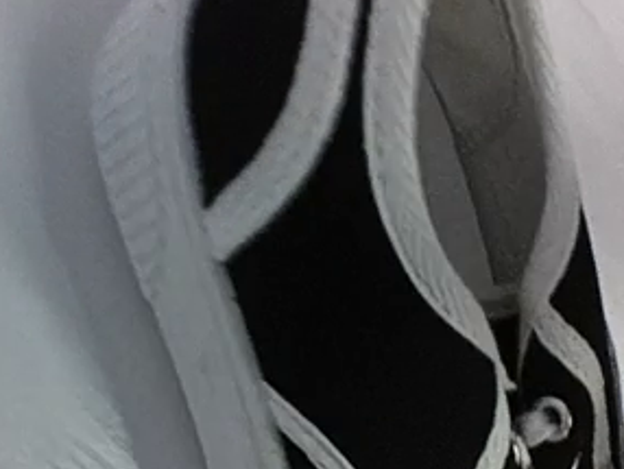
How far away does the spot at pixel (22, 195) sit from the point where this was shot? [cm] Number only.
15.0

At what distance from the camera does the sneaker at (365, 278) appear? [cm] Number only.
11.8

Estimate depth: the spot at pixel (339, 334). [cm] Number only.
12.0

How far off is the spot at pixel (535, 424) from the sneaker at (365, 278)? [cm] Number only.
4.6

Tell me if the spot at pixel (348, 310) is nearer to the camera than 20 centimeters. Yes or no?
Yes

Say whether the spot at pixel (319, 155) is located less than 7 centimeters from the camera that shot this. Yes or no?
No

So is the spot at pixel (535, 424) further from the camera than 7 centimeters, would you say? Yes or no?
Yes

